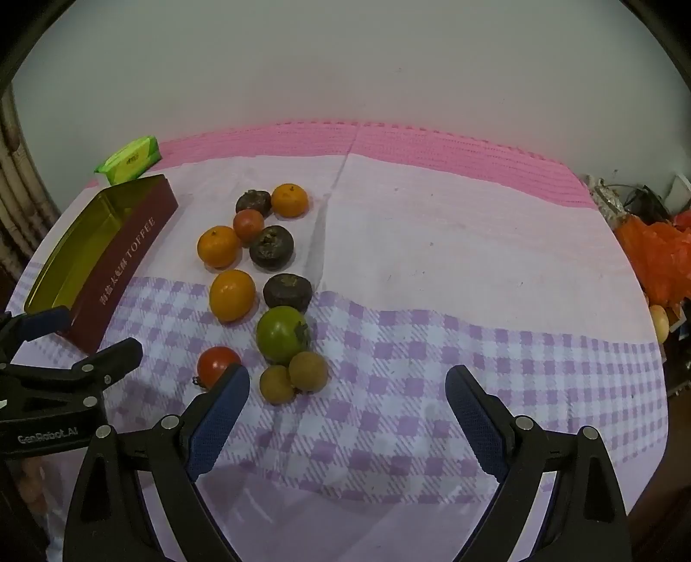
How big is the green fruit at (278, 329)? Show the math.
Actual size ≈ 3.3 cm
Edges: (266, 312), (296, 353)
Size in the image = sqrt((296 - 266)^2 + (353 - 312)^2) = 51 px
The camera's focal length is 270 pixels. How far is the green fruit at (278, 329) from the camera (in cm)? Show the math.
Distance = focal length * actual size / size in the image = 270 * 3.3 / 51 = 17.5 cm
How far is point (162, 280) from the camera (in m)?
0.222
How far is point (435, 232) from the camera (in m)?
0.256
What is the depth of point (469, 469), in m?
0.133
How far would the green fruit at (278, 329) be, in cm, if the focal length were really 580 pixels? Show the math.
Distance = focal length * actual size / size in the image = 580 * 3.3 / 51 = 37.5 cm
